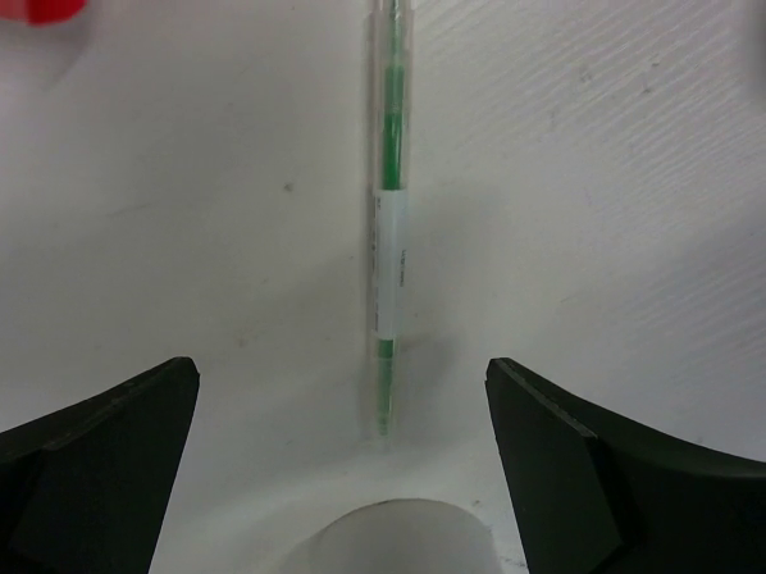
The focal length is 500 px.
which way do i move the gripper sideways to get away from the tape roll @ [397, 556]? left
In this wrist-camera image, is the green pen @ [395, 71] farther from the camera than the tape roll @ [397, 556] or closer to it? closer
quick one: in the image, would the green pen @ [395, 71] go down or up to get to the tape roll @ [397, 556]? down
